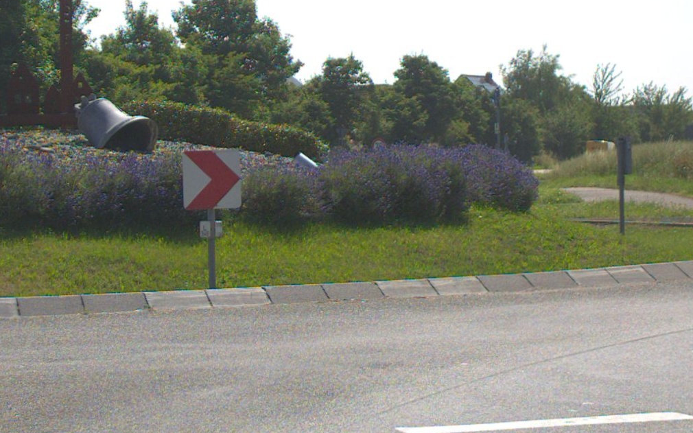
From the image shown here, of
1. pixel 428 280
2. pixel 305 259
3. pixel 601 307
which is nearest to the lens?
pixel 601 307

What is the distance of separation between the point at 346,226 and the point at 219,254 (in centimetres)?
216

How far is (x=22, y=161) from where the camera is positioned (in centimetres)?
2223

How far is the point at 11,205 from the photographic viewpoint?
22134 mm

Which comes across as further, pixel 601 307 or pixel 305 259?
pixel 305 259

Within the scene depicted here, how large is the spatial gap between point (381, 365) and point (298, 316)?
3.16 meters

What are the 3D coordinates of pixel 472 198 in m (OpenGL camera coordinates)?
(1.34, 0.19, -25.14)

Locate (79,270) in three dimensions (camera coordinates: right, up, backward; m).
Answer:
(-2.36, -0.47, -20.67)

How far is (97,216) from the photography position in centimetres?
2234

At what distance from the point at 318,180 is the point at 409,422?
37.6 ft

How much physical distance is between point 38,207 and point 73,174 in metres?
0.63

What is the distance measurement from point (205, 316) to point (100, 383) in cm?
401

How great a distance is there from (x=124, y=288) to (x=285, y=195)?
5276 mm

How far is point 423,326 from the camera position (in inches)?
652

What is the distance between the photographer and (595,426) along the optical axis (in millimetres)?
11875

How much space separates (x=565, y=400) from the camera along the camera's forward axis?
13016 millimetres

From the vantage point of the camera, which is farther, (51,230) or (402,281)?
(51,230)

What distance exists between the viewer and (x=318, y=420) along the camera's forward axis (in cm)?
1200

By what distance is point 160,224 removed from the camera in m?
22.5

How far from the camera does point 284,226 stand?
907 inches

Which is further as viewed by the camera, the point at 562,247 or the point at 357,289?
the point at 562,247

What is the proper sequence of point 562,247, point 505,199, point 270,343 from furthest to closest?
1. point 505,199
2. point 562,247
3. point 270,343

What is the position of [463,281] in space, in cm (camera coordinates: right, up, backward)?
(97, -54, -1953)
